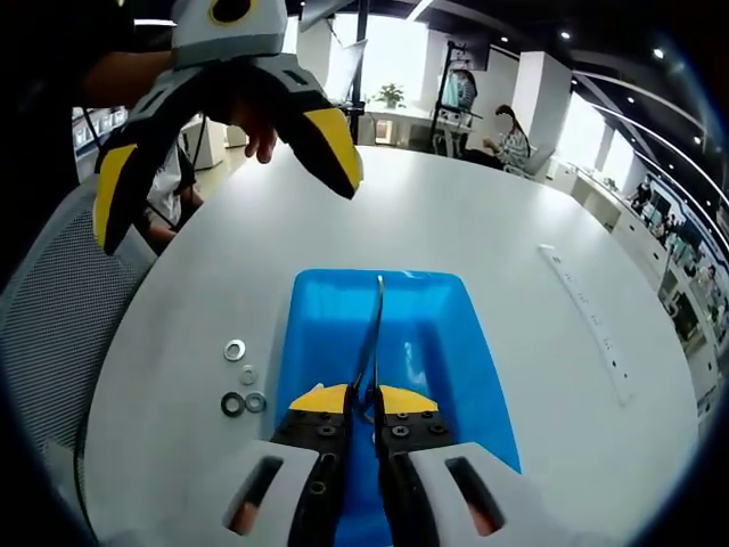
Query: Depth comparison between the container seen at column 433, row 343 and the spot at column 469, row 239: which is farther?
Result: The spot at column 469, row 239
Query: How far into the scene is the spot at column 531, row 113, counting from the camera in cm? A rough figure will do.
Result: Approx. 237 cm
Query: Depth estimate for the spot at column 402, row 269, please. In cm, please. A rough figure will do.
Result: Approx. 25 cm
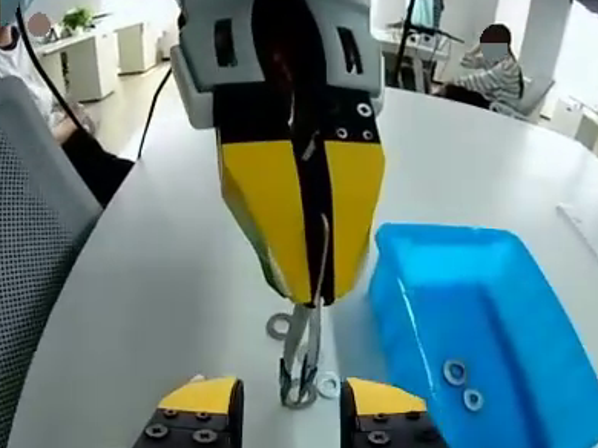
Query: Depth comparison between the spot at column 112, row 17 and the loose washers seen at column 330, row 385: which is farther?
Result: The spot at column 112, row 17
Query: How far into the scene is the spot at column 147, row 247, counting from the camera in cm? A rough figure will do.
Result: Approx. 23 cm
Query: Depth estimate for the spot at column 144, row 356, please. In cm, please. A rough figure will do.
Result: Approx. 16 cm
